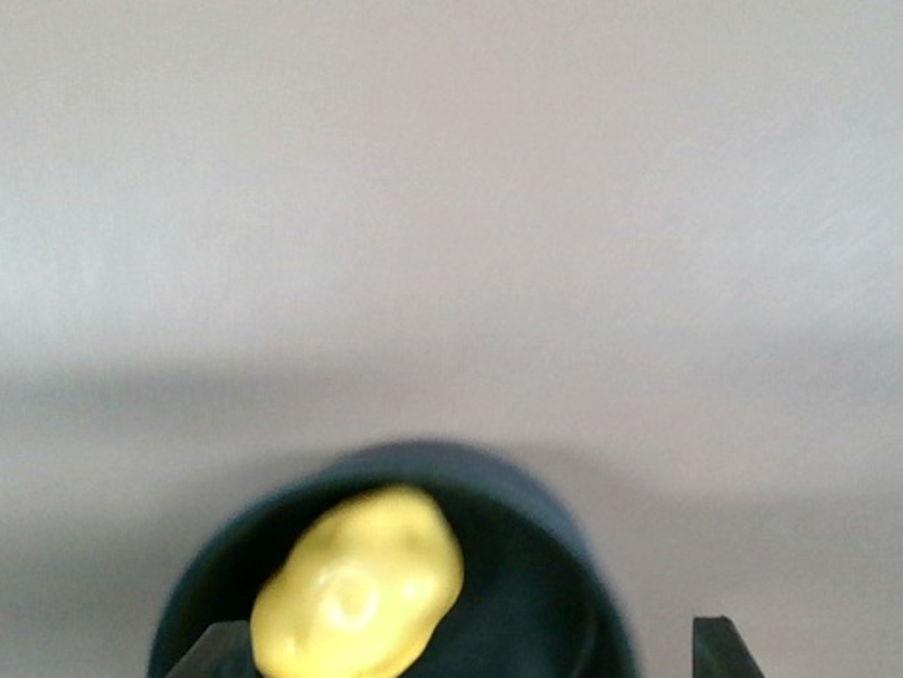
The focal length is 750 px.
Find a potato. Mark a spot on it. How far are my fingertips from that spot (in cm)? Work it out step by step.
Where the fingertips would meet: at (473, 630), depth ≈ 16.4 cm
Potato: at (357, 592), depth ≈ 26.8 cm
Ahead = object depth − fingertip depth = 26.8 − 16.4 = 10.4 cm
Right of the fingertips ≈ -4.9 cm
Down from the fingertips ≈ 2.4 cm
Distance = √(ahead² + right² + down²) = √(10.4² + (-4.9)² + 2.4²) = 11.7 cm
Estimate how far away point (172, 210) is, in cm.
33.2
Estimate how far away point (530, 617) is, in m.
0.334
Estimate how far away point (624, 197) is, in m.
0.328
